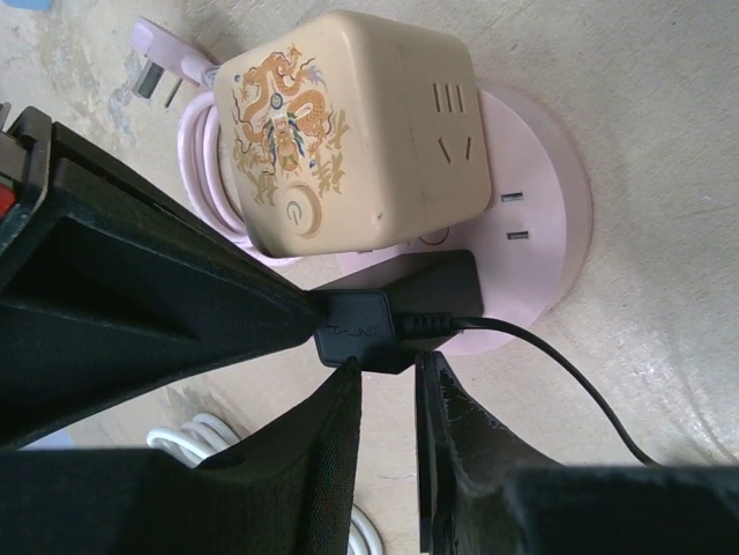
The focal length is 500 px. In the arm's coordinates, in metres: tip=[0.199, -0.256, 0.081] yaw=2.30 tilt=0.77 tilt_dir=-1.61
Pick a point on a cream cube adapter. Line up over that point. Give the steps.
Cream cube adapter: at (345, 101)
Going straight down, the gripper lands at: (396, 363)
Error right in the picture: about -0.001 m
Error up in the picture: about 0.074 m
Picture right, in the arm's axes = (cos(yaw), sin(yaw)) = (cos(2.30), sin(2.30)) = (-0.666, 0.746)
Picture up, in the arm's axes = (-sin(yaw), cos(yaw)) = (-0.746, -0.666)
Move = error right * picture right + error up * picture up = -0.001 * (-0.666, 0.746) + 0.074 * (-0.746, -0.666) = (-0.055, -0.050) m
Goal = tip + move = (0.199, -0.256) + (-0.055, -0.050) = (0.144, -0.306) m
Length of the move = sqrt((-0.055)^2 + (-0.050)^2) = 0.074 m
Lined up already (within 0.02 m)? 0.074 >= 0.02, so no
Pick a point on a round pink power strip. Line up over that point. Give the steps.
Round pink power strip: at (525, 239)
Going straight down, the gripper lands at: (396, 363)
Error right in the picture: about 0.020 m
Error up in the picture: about 0.031 m
Picture right, in the arm's axes = (cos(yaw), sin(yaw)) = (cos(2.30), sin(2.30)) = (-0.666, 0.746)
Picture up, in the arm's axes = (-sin(yaw), cos(yaw)) = (-0.746, -0.666)
Move = error right * picture right + error up * picture up = 0.020 * (-0.666, 0.746) + 0.031 * (-0.746, -0.666) = (-0.036, -0.006) m
Goal = tip + move = (0.199, -0.256) + (-0.036, -0.006) = (0.163, -0.262) m
Length of the move = sqrt((-0.036)^2 + (-0.006)^2) = 0.036 m
Lined up already (within 0.02 m)? 0.036 >= 0.02, so no
